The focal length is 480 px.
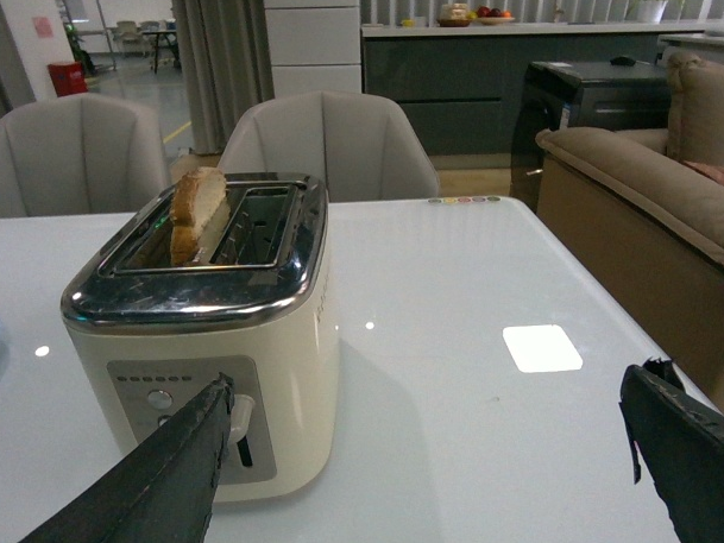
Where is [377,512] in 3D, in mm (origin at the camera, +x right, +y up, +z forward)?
(12, -183, 355)

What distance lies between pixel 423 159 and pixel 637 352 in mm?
611

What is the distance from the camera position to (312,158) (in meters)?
1.06

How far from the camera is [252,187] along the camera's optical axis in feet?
1.41

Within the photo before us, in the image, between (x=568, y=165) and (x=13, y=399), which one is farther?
(x=568, y=165)

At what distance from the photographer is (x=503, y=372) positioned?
0.48 m

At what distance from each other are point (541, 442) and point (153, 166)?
35.87 inches

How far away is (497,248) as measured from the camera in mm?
720

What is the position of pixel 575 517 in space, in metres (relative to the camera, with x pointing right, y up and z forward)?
(0.160, -0.184, 0.347)

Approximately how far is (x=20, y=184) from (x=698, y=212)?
1.50 m

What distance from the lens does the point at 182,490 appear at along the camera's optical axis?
7.8 centimetres

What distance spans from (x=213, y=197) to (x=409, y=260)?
14.84 inches

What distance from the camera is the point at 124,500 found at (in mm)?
66

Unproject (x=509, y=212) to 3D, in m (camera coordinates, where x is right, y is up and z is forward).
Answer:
(0.262, 0.106, 0.835)

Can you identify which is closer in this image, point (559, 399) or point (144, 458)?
point (144, 458)

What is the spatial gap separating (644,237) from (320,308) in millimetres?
1154

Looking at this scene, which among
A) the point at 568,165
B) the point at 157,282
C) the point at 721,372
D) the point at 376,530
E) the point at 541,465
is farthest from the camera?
the point at 568,165

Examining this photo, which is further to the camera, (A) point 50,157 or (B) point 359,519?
(A) point 50,157

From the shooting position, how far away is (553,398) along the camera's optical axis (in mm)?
451

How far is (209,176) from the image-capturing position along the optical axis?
1.166 feet

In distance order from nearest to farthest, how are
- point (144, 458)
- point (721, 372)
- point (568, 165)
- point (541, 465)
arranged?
1. point (144, 458)
2. point (541, 465)
3. point (721, 372)
4. point (568, 165)

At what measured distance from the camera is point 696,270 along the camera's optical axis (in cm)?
101.6

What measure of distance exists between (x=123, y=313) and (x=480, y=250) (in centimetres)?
56.0
